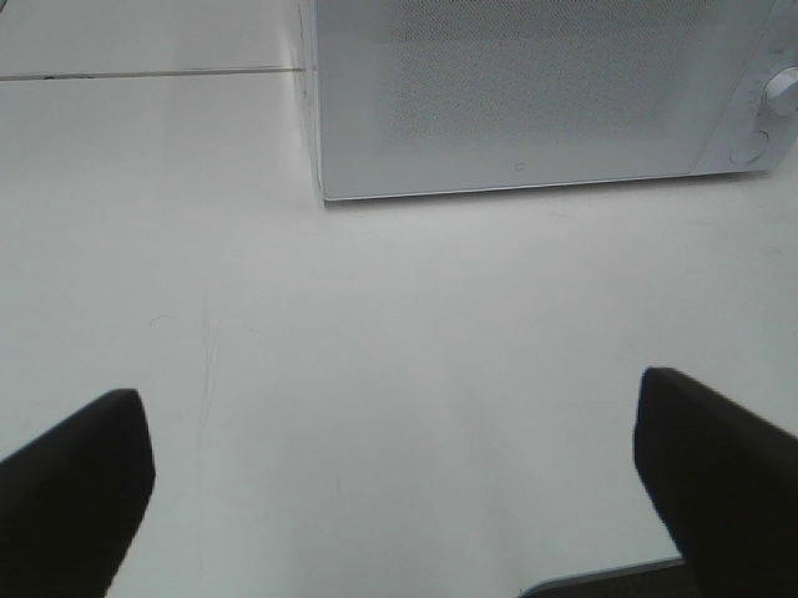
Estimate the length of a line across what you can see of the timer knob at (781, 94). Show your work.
Real span ≈ 3.9 cm
Opposite edges: (781, 71), (781, 115)
Span in the image = 115 - 71 = 44 px
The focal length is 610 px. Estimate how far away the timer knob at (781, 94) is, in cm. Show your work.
Depth = focal length * real span / span in the image = 610 * 3.9 / 44 = 54.1 cm
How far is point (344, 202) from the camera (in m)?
0.561
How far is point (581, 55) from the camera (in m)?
0.478
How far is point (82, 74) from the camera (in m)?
0.687
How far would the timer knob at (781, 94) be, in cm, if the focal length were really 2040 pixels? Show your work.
Depth = focal length * real span / span in the image = 2040 * 3.9 / 44 = 180.8 cm
